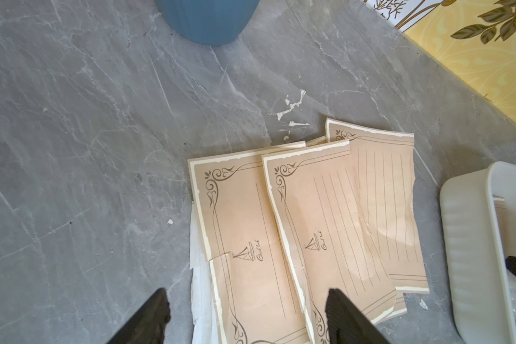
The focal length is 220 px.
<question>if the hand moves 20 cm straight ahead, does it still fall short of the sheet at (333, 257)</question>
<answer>No.</answer>
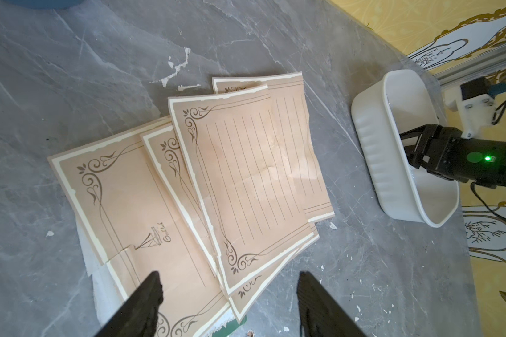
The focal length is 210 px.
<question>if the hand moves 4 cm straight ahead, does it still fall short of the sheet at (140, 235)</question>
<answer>Yes.</answer>
